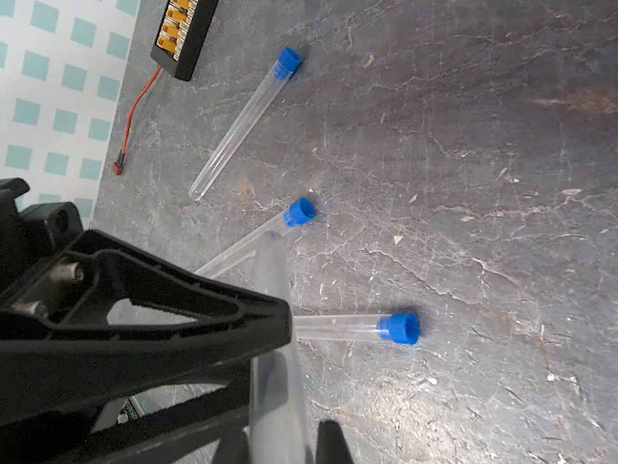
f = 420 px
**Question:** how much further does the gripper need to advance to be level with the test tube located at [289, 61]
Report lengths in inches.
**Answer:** 10.9 inches

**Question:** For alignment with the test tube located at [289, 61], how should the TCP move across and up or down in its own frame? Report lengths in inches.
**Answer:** right by 0.4 inches / up by 1.8 inches

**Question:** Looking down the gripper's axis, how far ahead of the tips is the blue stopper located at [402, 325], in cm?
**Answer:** 12.4 centimetres

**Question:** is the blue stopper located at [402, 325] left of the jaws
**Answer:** no

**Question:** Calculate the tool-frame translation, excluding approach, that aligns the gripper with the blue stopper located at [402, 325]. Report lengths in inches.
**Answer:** right by 2.8 inches / down by 2.6 inches

